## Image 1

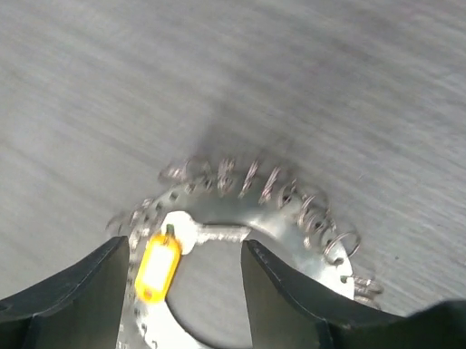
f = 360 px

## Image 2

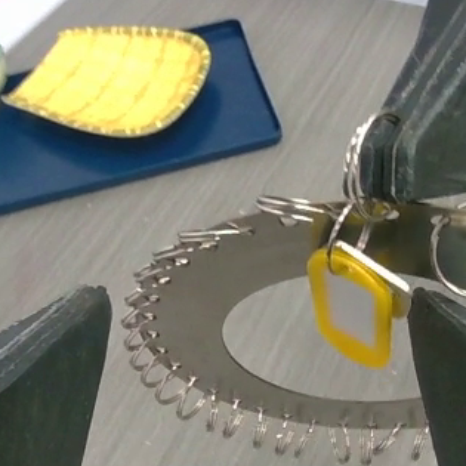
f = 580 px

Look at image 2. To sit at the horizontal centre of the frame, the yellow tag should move left.
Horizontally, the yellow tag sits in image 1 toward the left.
